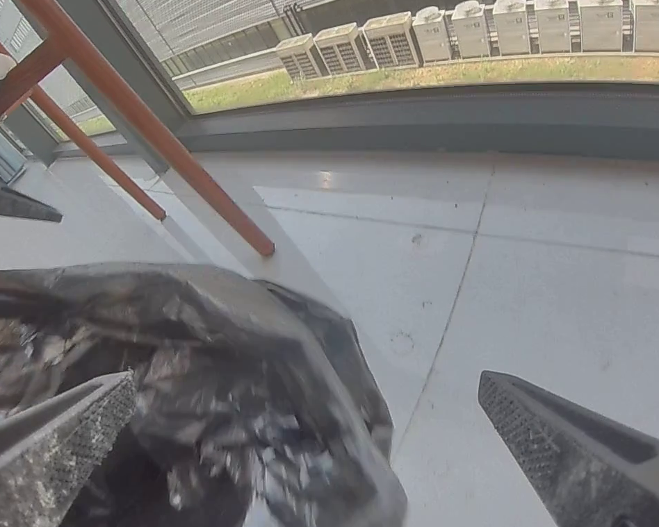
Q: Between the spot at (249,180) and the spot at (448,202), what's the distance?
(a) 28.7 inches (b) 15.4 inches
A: b
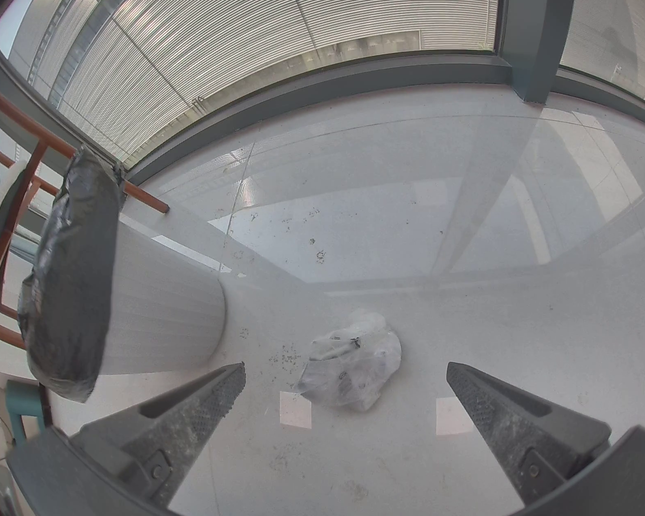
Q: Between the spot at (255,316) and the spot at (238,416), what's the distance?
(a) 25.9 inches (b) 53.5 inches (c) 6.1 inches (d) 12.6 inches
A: c
